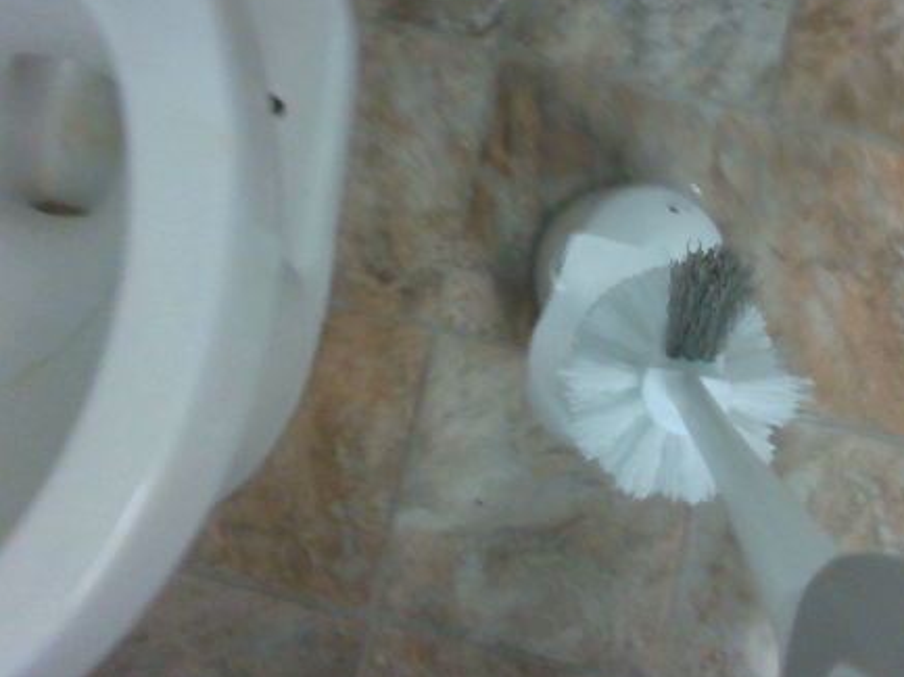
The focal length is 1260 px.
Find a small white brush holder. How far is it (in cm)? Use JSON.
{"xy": [623, 232], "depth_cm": 70.8}
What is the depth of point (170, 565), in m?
0.52
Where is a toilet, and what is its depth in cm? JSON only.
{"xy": [128, 44], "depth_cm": 50.8}
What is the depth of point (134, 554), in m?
0.49
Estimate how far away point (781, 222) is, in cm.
88.8
